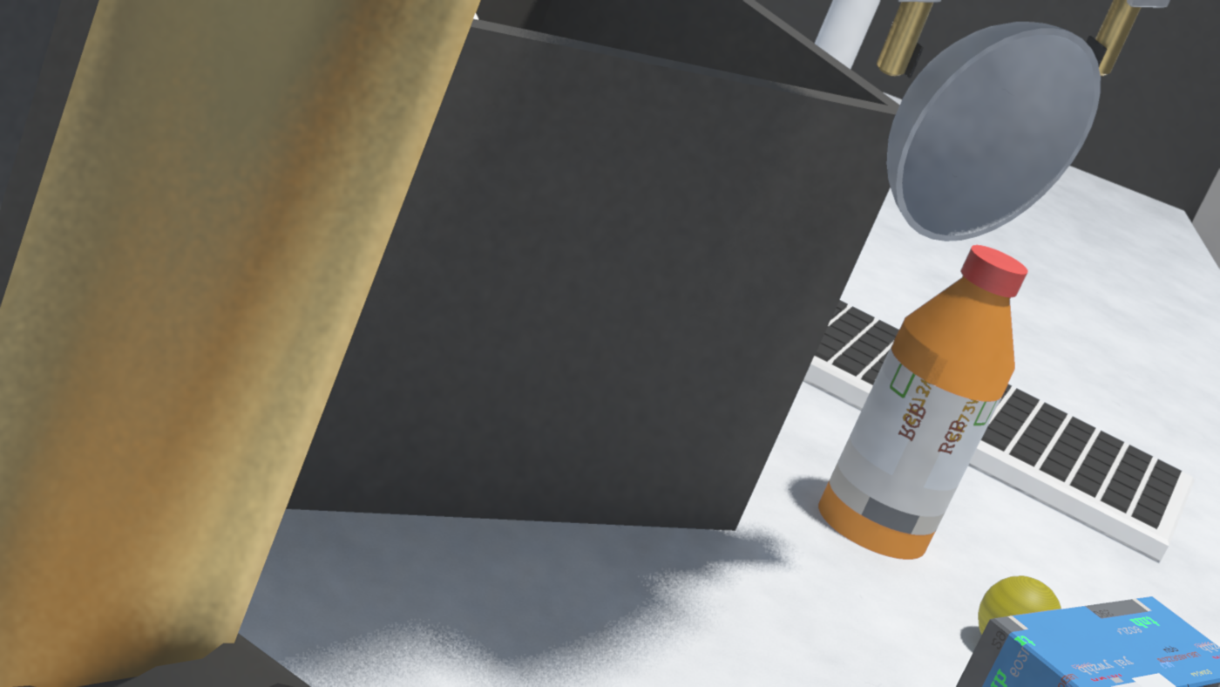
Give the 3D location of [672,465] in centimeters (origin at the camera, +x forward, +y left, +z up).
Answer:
(101.8, -2.9, -5.7)

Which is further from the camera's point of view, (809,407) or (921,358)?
(809,407)

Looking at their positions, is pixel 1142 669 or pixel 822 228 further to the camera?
pixel 822 228

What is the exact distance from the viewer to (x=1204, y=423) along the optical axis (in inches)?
59.04

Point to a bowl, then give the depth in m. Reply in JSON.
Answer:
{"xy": [991, 128], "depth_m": 0.972}

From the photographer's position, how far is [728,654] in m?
0.946

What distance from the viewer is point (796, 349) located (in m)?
1.019

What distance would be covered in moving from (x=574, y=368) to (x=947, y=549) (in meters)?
0.279

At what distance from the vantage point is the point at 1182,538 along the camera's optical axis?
4.206 ft

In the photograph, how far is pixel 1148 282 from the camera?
1.786m

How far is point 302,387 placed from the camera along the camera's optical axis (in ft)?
1.658

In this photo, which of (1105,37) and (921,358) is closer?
(1105,37)

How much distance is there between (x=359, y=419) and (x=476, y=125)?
13.6 centimetres

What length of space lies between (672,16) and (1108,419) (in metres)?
0.476

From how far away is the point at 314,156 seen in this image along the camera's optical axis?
47.3 centimetres

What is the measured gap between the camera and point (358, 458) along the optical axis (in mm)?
922

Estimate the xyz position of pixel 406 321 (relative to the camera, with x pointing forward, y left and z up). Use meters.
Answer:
(0.898, 0.083, 0.009)

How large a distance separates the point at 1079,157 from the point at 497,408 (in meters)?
1.240
